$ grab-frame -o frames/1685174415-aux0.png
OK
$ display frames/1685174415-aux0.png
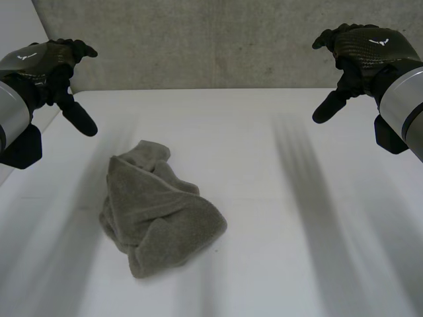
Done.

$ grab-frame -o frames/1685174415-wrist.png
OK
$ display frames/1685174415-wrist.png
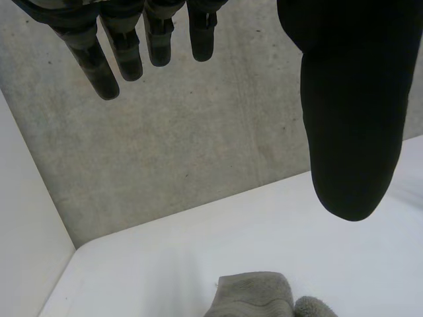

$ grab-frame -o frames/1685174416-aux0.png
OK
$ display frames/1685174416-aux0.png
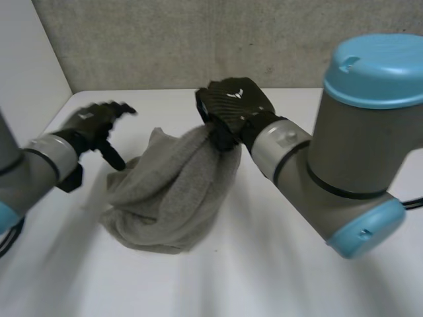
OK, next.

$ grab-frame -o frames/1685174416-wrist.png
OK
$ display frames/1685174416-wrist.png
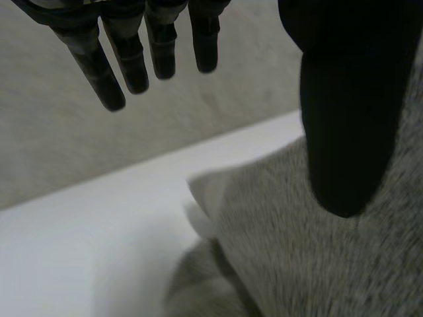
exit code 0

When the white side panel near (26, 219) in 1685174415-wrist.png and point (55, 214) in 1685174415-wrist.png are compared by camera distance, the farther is point (55, 214) in 1685174415-wrist.png.
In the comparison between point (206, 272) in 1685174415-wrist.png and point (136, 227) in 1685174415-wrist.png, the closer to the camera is point (206, 272) in 1685174415-wrist.png.
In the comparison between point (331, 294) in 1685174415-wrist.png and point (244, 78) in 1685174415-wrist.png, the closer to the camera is point (331, 294) in 1685174415-wrist.png.
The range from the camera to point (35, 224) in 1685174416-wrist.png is 45.5 cm.
